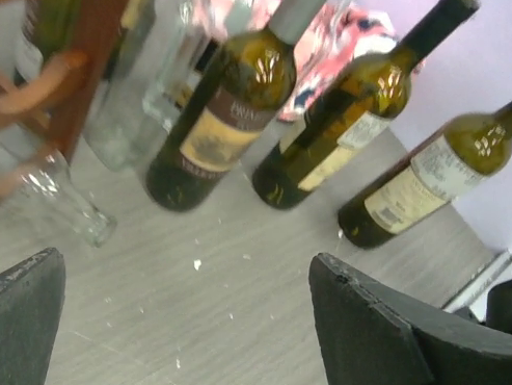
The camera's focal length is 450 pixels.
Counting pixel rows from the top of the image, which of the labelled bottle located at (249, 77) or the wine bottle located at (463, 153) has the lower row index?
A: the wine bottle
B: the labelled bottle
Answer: B: the labelled bottle
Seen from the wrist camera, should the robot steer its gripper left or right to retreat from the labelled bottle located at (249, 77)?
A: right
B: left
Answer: B: left
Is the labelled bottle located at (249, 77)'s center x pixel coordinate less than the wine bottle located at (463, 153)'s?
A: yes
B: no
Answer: A: yes
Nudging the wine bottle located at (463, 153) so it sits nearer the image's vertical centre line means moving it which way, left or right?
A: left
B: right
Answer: A: left
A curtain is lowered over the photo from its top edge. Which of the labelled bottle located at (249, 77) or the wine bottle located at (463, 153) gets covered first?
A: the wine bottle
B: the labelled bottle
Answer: B: the labelled bottle
